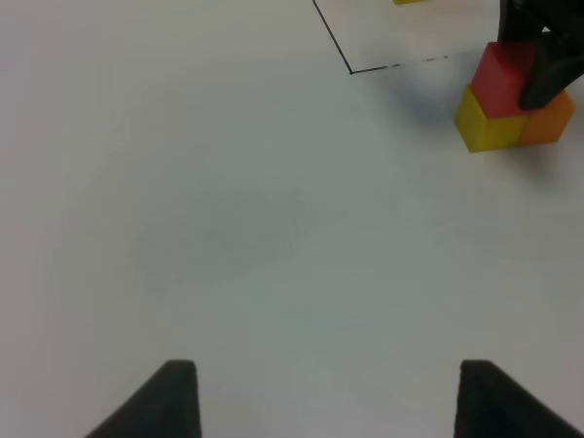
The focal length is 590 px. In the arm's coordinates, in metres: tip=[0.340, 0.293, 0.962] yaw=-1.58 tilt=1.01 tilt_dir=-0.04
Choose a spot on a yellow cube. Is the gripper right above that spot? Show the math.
Yellow cube: pixel (488, 126)
Going straight down, the gripper lands: below the picture
Gap right in the picture ≈ 0.139 m
Gap up in the picture ≈ 0.281 m
Picture right, in the arm's axes = (cos(yaw), sin(yaw)) = (cos(-1.58), sin(-1.58)) = (-0.009, -1.000)
Picture up, in the arm's axes = (-sin(yaw), cos(yaw)) = (1.000, -0.009)
Move = gap right × picture right + gap up × picture up = 0.139 × (-0.009, -1.000) + 0.281 × (1.000, -0.009) = (0.280, -0.142) m
Goal = tip + move = (0.340, 0.293) + (0.280, -0.142) = (0.620, 0.151) m
Distance to move = √(0.280² + (-0.142)²) = 0.314 m
Lined up (within 0.02 m)? 0.314 ≥ 0.02, so no
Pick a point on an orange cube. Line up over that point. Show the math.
Orange cube: pixel (551, 120)
Going straight down, the gripper lands: below the picture
Gap right in the picture ≈ 0.189 m
Gap up in the picture ≈ 0.288 m
Picture right, in the arm's axes = (cos(yaw), sin(yaw)) = (cos(-1.58), sin(-1.58)) = (-0.009, -1.000)
Picture up, in the arm's axes = (-sin(yaw), cos(yaw)) = (1.000, -0.009)
Move = gap right × picture right + gap up × picture up = 0.189 × (-0.009, -1.000) + 0.288 × (1.000, -0.009) = (0.286, -0.192) m
Goal = tip + move = (0.340, 0.293) + (0.286, -0.192) = (0.626, 0.101) m
Distance to move = √(0.286² + (-0.192)²) = 0.344 m
Lined up before moving (within 0.02 m)? 0.344 ≥ 0.02, so no
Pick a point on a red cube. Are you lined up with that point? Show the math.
Red cube: pixel (501, 76)
Going straight down, the gripper lands: below the picture
Gap right in the picture ≈ 0.139 m
Gap up in the picture ≈ 0.290 m
Picture right, in the arm's axes = (cos(yaw), sin(yaw)) = (cos(-1.58), sin(-1.58)) = (-0.009, -1.000)
Picture up, in the arm's axes = (-sin(yaw), cos(yaw)) = (1.000, -0.009)
Move = gap right × picture right + gap up × picture up = 0.139 × (-0.009, -1.000) + 0.290 × (1.000, -0.009) = (0.289, -0.142) m
Goal = tip + move = (0.340, 0.293) + (0.289, -0.142) = (0.629, 0.151) m
Distance to move = √(0.289² + (-0.142)²) = 0.322 m
Lined up (within 0.02 m)? 0.322 ≥ 0.02, so no
